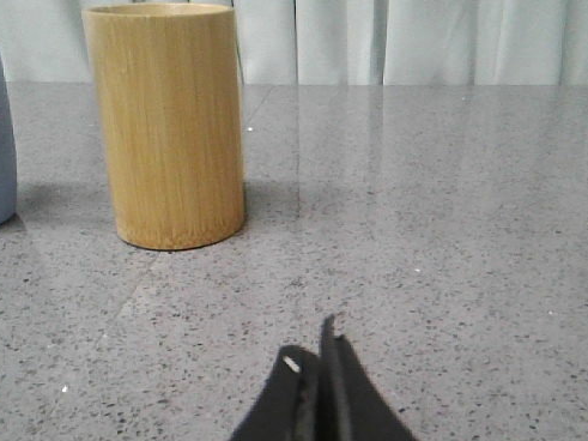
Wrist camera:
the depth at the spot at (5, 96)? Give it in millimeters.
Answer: Looks like 370 millimeters.
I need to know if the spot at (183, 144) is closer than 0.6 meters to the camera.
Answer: Yep
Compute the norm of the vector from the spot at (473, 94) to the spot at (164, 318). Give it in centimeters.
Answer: 52.3 centimeters or so.
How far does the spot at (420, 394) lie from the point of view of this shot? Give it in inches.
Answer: It's about 9.1 inches away.
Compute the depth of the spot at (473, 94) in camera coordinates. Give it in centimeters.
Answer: 68.8 centimeters from the camera.
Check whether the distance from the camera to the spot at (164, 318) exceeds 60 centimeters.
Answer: Nope
